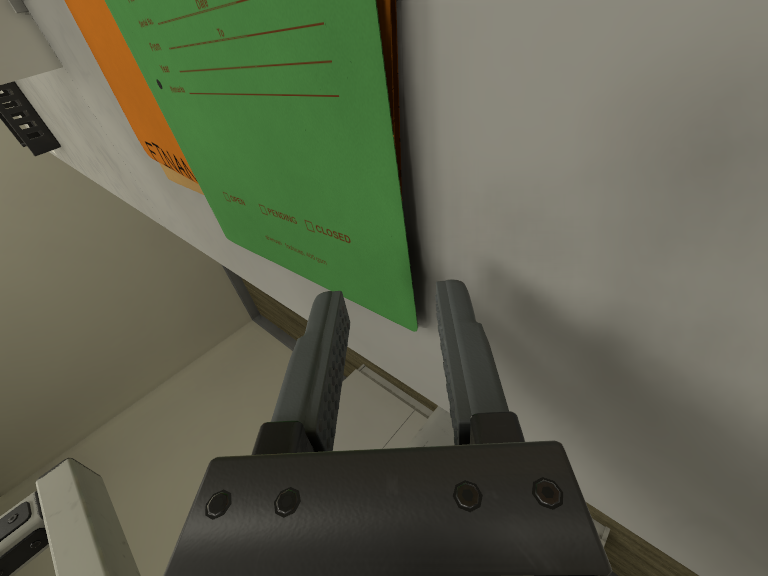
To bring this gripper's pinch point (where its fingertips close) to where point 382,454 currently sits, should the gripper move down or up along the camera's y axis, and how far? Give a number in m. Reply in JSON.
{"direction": "down", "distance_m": 0.026}

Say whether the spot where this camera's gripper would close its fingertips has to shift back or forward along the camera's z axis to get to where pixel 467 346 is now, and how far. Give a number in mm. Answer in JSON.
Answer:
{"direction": "back", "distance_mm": 34}

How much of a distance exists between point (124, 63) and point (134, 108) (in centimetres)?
5.0

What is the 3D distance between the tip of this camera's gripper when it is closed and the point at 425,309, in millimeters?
79

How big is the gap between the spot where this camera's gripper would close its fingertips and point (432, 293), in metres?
0.067

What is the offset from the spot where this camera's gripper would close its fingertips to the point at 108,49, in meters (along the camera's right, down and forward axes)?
(-0.228, -0.200, 0.153)

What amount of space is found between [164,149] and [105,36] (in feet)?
0.287

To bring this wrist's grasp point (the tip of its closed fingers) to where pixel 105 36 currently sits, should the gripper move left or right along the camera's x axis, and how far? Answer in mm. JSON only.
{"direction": "left", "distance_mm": 222}

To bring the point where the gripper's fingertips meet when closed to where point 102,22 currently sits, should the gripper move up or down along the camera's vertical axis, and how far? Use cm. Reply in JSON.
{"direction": "up", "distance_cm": 20.6}

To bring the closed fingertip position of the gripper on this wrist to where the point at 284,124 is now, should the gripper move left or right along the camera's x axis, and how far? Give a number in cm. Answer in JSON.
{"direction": "left", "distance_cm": 5.3}

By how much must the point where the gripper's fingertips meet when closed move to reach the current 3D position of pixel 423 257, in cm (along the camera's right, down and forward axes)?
(1.8, -2.1, 5.0)

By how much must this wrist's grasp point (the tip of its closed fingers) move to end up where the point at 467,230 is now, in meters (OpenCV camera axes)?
(0.033, -0.030, 0.020)

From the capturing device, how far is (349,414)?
7.105 feet

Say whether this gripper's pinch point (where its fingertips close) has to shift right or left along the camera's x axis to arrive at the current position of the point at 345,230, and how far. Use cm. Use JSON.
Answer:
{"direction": "left", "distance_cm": 2.4}

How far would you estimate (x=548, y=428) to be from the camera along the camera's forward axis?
190mm

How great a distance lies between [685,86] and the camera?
0.081 metres

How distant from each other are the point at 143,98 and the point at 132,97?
0.090 ft

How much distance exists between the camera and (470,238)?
0.151 metres

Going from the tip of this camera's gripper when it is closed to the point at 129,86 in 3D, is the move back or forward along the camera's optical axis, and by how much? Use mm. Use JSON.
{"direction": "forward", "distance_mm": 168}

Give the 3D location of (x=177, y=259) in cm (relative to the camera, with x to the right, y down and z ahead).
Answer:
(-174.7, -24.1, 293.5)
